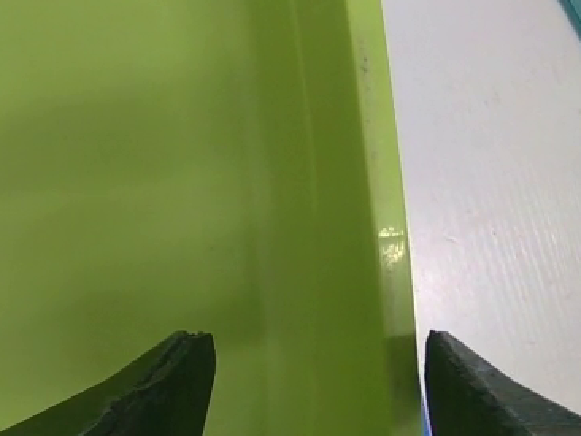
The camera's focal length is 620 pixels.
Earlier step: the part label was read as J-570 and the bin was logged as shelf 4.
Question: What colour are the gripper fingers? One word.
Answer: Black

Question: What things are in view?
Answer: A glossy green object, a pale surface, two gripper fingers, bits of blue and teal

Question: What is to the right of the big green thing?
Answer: A pale, whitish surface

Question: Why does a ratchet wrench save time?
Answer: It lets you keep turning a fastener without lifting the tool off and resetting it.

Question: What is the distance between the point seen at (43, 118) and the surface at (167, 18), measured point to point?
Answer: 56 millimetres

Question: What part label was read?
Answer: J-570

